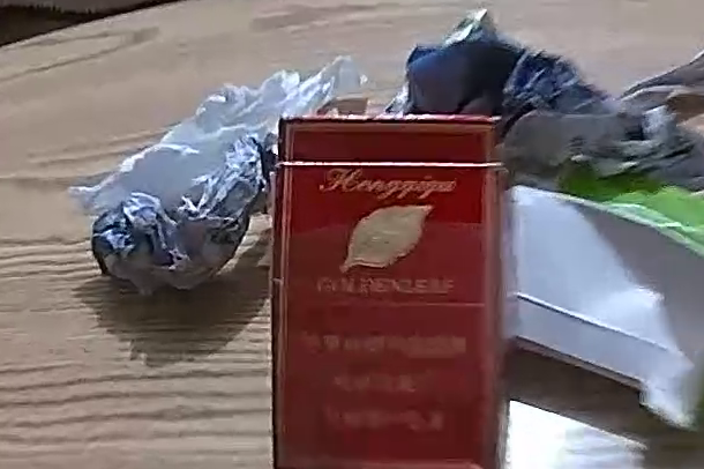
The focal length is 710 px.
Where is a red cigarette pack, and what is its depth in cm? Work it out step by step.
Position in the image: (388, 345)
Edges: (272, 299), (502, 299)
Size in pixels = 502 - 272 = 230 px
Real size ≈ 5.4 cm
Distance = focal length × real size / size in pixels = 710 × 5.4 / 230 = 16.7 cm
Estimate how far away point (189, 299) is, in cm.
22.8
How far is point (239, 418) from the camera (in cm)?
19.6
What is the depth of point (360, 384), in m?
0.163
